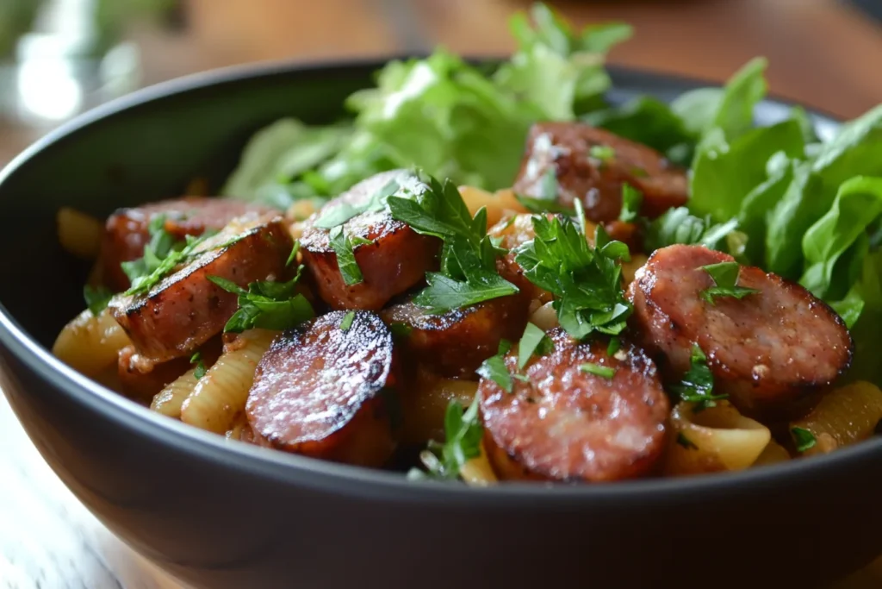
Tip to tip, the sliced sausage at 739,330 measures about 1.4 inches.
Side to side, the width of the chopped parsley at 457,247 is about 0.6 inches.
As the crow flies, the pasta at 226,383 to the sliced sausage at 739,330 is 3.3 inches.
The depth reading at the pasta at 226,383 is 8.7 inches.
